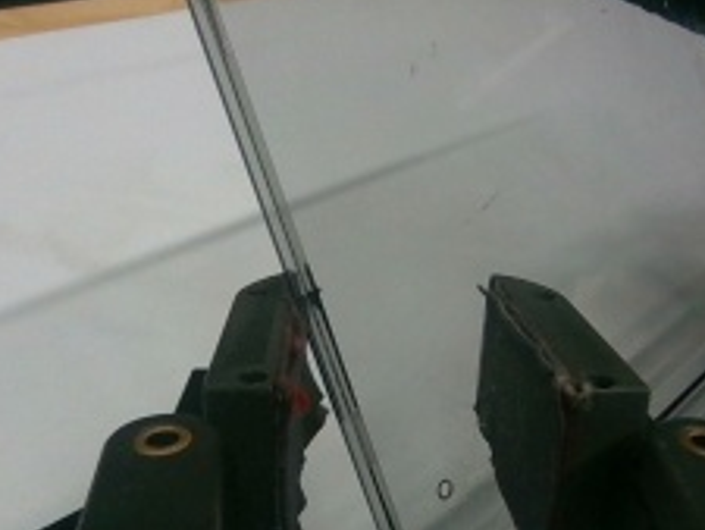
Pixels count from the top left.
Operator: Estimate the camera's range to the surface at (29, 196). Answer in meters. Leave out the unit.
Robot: 0.231
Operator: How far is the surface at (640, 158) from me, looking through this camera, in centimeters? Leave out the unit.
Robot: 16.4
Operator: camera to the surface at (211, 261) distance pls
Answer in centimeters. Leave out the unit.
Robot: 22.1
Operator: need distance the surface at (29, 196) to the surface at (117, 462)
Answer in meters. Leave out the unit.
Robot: 0.194
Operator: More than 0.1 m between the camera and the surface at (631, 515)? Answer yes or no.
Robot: No.
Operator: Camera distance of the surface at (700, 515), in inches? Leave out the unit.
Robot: 2.3
